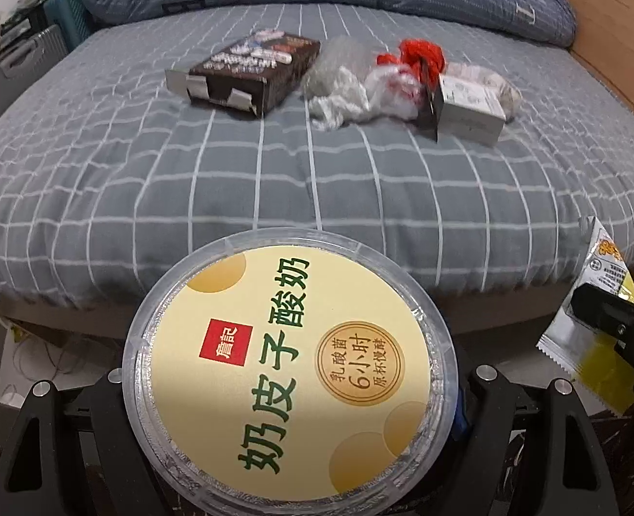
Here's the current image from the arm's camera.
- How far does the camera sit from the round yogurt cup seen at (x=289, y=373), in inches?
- 2.6 in
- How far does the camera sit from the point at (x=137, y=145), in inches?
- 9.7 in
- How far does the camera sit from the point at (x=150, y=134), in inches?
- 9.9 in
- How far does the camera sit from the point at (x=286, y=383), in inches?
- 2.6 in
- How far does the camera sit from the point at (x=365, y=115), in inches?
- 10.4 in
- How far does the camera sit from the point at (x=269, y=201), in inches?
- 8.5 in
